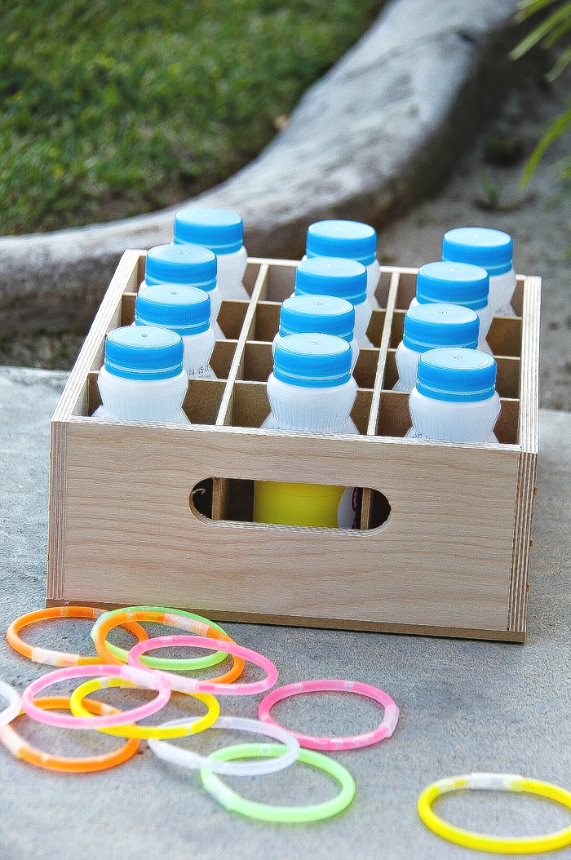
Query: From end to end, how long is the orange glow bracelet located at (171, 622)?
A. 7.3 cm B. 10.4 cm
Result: A
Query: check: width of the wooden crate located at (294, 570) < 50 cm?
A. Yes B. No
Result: A
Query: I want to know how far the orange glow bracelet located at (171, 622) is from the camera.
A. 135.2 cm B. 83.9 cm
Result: B
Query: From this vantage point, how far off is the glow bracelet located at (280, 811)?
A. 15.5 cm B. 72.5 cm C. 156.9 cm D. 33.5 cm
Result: B
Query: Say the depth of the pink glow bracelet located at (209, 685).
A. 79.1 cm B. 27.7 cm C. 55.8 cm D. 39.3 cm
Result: A
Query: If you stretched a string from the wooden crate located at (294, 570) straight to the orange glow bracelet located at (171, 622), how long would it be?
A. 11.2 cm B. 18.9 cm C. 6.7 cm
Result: C
